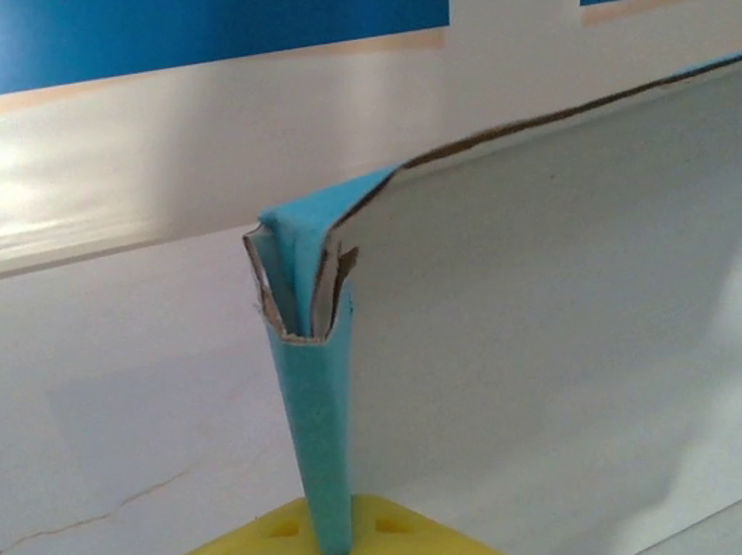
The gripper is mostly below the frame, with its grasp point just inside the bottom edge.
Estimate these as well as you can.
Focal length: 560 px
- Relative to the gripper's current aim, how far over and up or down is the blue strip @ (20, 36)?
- 225 mm left, then 86 mm up
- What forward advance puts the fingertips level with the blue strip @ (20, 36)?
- 371 mm
